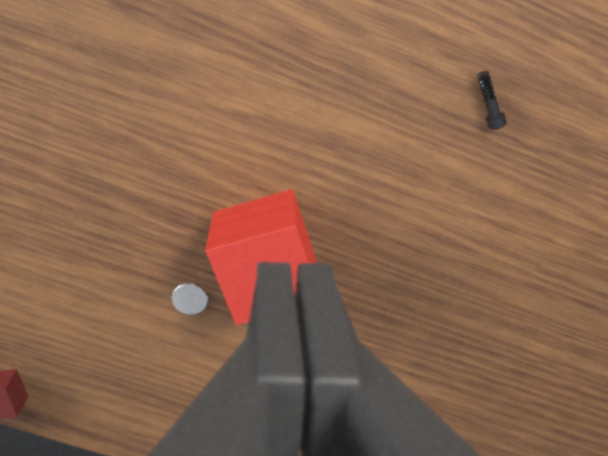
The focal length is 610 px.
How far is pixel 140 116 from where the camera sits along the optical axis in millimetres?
312

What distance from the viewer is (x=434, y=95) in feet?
1.04

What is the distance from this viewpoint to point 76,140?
316mm

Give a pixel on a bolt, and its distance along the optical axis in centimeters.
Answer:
(491, 103), 31.2 centimeters

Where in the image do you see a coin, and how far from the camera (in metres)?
[189, 299], 0.361 metres

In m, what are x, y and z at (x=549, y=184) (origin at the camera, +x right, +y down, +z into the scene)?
(0.132, -0.024, 0.342)

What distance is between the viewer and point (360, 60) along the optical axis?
1.003ft

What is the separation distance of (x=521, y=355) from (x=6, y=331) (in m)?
0.32

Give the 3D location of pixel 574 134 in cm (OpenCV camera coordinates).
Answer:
(14.0, -4.9, 33.0)

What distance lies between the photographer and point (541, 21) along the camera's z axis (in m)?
0.30

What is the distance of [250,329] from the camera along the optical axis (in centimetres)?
9.7

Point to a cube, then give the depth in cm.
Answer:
(254,242), 29.6 cm

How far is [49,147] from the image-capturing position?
1.039 feet

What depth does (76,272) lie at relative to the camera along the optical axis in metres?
0.35
